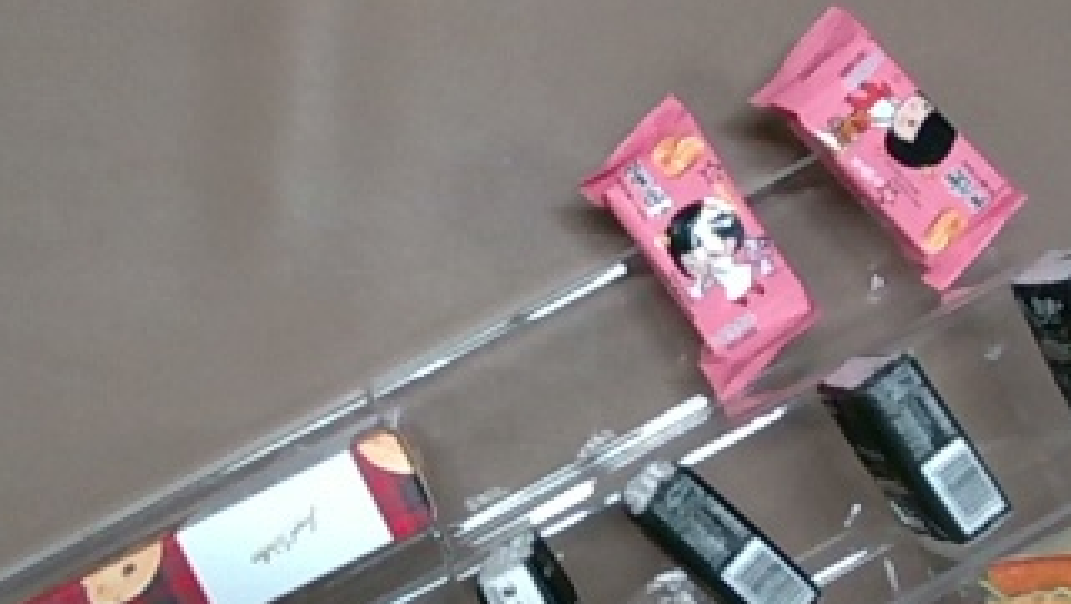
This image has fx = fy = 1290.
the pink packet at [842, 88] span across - 5.1 centimeters
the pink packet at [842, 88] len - 12.1 centimeters
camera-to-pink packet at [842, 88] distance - 55.4 centimeters
